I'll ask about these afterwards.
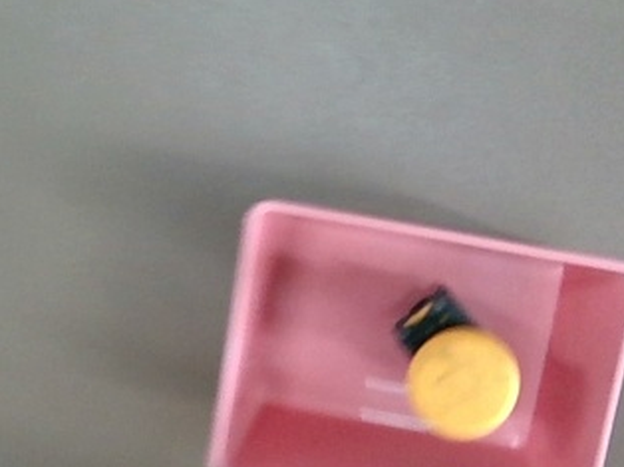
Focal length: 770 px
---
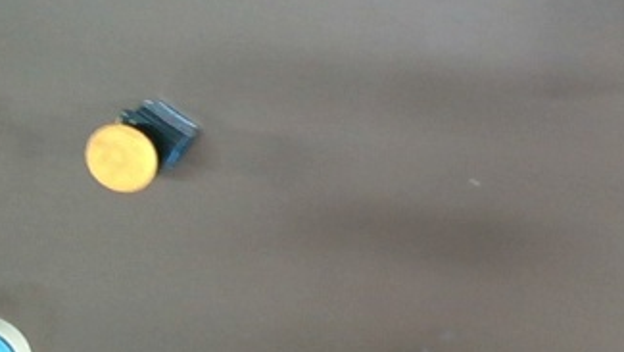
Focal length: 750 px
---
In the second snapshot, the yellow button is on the left.
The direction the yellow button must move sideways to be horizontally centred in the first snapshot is left.
